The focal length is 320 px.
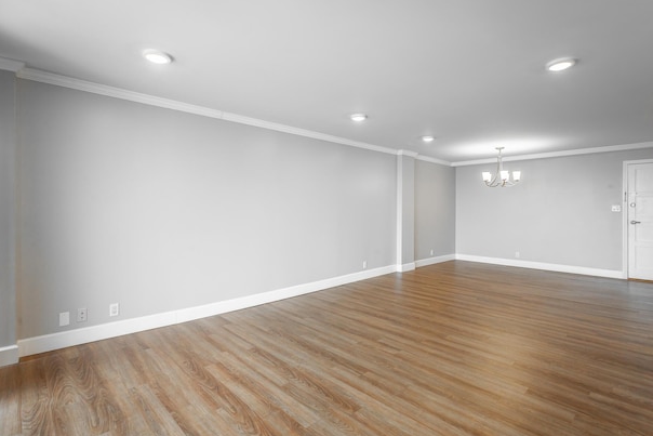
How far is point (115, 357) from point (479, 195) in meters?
7.83

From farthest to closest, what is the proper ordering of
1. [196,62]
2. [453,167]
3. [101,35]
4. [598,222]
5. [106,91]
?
[453,167], [598,222], [106,91], [196,62], [101,35]

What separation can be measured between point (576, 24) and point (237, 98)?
3011 mm

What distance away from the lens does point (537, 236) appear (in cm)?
696

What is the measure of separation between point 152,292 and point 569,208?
7.67 m

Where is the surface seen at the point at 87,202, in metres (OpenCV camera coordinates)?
(-2.34, -0.15, 3.16)

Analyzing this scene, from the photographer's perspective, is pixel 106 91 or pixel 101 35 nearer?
pixel 101 35

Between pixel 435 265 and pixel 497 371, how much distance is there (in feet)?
16.3

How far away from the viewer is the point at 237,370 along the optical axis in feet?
8.59

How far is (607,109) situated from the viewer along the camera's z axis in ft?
12.3

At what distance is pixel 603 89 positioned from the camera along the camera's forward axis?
3.09 metres

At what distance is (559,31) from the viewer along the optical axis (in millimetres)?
2119

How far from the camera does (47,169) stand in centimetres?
298

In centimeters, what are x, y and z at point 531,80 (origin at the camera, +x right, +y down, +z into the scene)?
(192, -128, 294)

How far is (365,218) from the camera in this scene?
5962 mm

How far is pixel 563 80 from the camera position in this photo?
2910 millimetres

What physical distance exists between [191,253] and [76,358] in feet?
4.58

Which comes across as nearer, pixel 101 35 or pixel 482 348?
pixel 101 35

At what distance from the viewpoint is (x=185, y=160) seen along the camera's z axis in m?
3.75

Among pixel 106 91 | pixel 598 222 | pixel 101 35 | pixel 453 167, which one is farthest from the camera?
pixel 453 167

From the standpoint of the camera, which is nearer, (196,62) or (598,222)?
(196,62)

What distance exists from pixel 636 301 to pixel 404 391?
4.48 m

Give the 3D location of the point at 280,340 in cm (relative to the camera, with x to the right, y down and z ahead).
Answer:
(-46, 123, 321)
